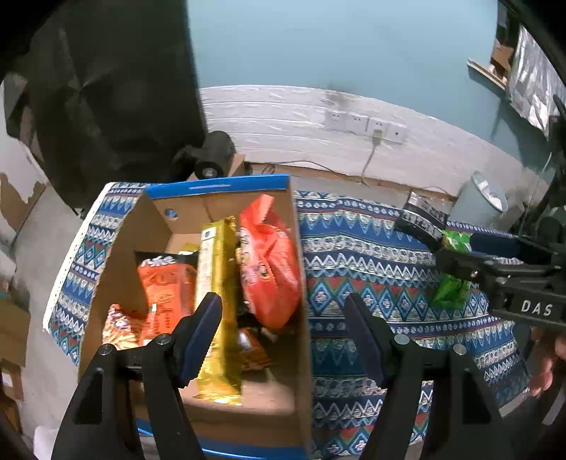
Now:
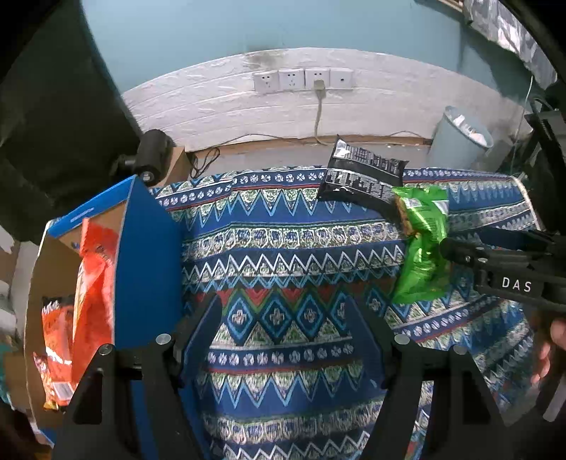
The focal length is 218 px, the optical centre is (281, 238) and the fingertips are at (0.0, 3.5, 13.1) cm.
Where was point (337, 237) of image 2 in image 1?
[402, 256]
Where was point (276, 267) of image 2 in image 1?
[368, 267]
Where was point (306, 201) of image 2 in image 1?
[386, 229]
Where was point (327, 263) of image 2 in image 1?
[396, 271]
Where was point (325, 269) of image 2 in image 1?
[395, 275]
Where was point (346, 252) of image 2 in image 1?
[407, 267]
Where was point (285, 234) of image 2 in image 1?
[373, 247]
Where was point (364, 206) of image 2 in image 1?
[419, 239]
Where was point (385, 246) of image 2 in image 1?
[429, 268]
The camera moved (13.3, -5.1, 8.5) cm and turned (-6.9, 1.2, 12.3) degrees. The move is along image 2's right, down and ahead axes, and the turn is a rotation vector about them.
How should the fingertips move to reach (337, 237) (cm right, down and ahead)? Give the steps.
Same point in image 1: (402, 256)
Lens distortion: too large to triangulate
Depth: about 24.7 cm
Right of the camera = (x - centre x) * depth / focal length = (337 - 281) * 24.7 / 218 = 6.3 cm
Down from the camera = (y - centre y) * depth / focal length = (237 - 238) * 24.7 / 218 = -0.1 cm
Offset = (right, down, depth) - fingertips = (6.3, -0.1, 24.7) - (0.0, 3.5, 13.1) = (6.3, -3.6, 11.6) cm
Is that point where the fingertips would close? no
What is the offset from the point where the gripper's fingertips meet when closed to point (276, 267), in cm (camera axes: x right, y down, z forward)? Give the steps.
Same point in image 1: (368, 267)
Lens distortion: too large to triangulate
Depth: about 22.7 cm
Right of the camera = (x - centre x) * depth / focal length = (276 - 281) * 22.7 / 218 = -0.5 cm
Down from the camera = (y - centre y) * depth / focal length = (267 - 238) * 22.7 / 218 = 3.0 cm
Offset = (right, down, depth) - fingertips = (-0.5, 3.0, 22.7) - (0.0, 3.5, 13.1) = (-0.5, -0.5, 9.6) cm
Is that point where the fingertips would close? no
